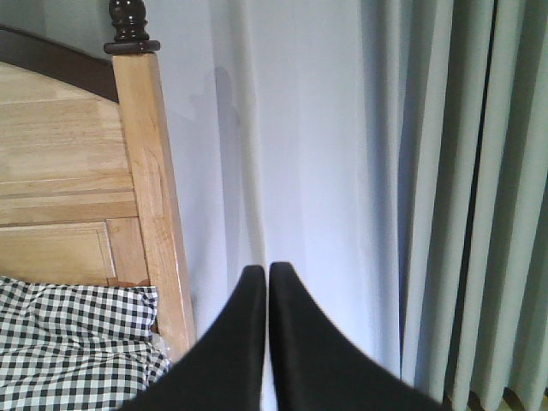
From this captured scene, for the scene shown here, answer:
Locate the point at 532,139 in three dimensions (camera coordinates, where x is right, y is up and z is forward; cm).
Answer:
(58.3, 10.4, 93.9)

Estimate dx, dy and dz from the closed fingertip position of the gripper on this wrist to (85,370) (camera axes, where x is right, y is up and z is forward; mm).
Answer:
(-288, -262, 566)

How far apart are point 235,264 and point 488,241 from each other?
59.1cm

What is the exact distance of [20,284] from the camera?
824 mm

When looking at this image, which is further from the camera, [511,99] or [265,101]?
[511,99]

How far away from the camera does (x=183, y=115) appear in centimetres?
88.2

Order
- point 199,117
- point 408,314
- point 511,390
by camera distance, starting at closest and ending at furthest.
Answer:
1. point 199,117
2. point 408,314
3. point 511,390

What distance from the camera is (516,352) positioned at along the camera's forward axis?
118.2 centimetres

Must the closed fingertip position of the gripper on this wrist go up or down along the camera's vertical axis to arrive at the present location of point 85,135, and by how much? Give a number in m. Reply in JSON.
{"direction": "up", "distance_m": 0.122}

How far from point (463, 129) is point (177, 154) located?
2.033 feet

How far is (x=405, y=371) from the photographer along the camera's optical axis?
3.678ft

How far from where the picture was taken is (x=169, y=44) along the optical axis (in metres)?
0.84

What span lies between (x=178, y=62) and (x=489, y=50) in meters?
0.64

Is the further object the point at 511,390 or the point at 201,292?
the point at 511,390

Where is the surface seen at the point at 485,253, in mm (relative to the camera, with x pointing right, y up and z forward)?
(518, -154, 1009)

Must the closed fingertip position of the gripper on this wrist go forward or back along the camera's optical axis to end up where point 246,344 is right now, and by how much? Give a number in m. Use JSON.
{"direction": "back", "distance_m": 0.042}

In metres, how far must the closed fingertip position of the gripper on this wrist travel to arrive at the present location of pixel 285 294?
0.02

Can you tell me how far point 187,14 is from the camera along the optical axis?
82.9 cm

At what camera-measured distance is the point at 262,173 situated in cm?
83.1

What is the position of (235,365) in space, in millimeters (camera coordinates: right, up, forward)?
(-5, -30, 71)

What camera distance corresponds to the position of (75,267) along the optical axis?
83.6cm

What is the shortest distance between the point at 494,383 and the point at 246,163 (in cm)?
91.6

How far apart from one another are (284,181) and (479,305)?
1.964 feet

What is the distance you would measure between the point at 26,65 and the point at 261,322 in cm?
78.8

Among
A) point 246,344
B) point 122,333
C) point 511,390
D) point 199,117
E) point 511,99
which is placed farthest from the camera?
point 511,390

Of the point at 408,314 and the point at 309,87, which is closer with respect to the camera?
the point at 309,87

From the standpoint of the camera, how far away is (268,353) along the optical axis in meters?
0.12
